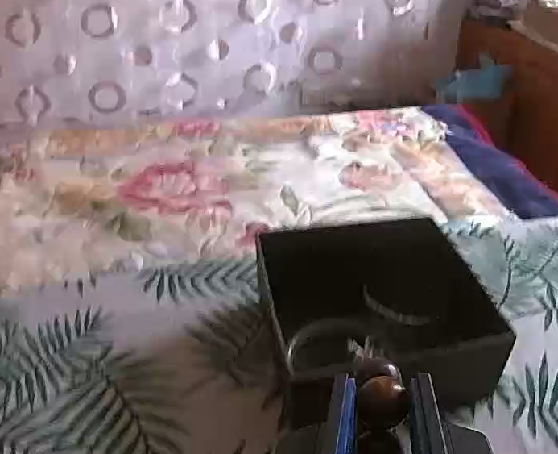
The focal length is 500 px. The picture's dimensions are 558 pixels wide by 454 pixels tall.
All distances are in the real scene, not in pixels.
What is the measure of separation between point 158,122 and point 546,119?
157.5 cm

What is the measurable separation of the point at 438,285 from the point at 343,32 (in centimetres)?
191.0

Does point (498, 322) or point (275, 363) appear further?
point (275, 363)

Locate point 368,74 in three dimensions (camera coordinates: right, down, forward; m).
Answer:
(0.379, -0.687, 2.129)

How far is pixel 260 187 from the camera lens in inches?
43.80

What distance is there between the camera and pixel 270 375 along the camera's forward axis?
0.299 meters

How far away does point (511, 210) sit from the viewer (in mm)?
1020

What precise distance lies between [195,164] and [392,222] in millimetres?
944

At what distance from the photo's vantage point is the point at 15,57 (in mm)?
1761

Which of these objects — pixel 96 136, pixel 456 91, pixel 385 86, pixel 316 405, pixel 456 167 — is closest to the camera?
pixel 316 405

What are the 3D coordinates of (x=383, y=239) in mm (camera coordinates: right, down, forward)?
(73, 8, 340)

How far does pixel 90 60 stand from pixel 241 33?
636 mm

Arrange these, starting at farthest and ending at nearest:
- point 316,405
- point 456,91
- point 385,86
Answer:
point 385,86
point 456,91
point 316,405

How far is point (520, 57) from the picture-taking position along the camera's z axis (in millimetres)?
1731

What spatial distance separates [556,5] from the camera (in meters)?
1.502

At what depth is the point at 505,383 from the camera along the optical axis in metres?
0.280

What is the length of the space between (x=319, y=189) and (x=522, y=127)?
115.4 centimetres

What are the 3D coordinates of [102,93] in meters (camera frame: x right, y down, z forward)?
(-0.757, -0.558, 1.943)

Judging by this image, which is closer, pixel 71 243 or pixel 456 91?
pixel 71 243

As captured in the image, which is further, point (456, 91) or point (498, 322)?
point (456, 91)

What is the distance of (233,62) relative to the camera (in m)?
2.013

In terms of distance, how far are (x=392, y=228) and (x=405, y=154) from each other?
38.42 inches

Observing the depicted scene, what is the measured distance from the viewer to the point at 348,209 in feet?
3.347
